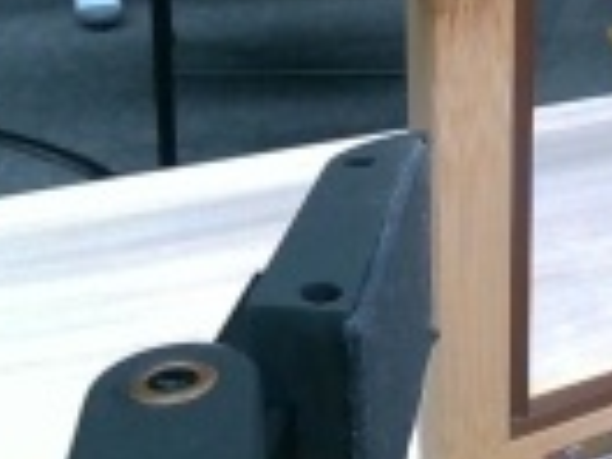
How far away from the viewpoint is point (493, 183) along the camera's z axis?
7.96 inches

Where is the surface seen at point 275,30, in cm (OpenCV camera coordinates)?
(-4.4, -33.4, 172.3)

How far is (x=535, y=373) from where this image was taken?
9.30 inches

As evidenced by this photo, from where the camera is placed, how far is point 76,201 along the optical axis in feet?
1.396

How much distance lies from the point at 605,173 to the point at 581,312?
3.6cm

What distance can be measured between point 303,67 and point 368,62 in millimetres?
107

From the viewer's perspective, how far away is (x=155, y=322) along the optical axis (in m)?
0.377

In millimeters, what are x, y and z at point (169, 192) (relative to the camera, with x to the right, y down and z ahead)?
(-52, -16, 431)

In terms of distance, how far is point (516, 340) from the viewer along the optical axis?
22.1cm

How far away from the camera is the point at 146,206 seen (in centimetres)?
42.4

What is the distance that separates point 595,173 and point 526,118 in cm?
3.2

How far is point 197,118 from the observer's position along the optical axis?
1.523 metres

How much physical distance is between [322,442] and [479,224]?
131 mm

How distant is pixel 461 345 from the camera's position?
0.215 m

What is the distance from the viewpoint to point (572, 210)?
0.730ft

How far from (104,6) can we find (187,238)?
1337mm

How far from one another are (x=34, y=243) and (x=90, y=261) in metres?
0.023

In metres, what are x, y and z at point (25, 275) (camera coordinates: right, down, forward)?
(-0.096, 0.016, 0.393)
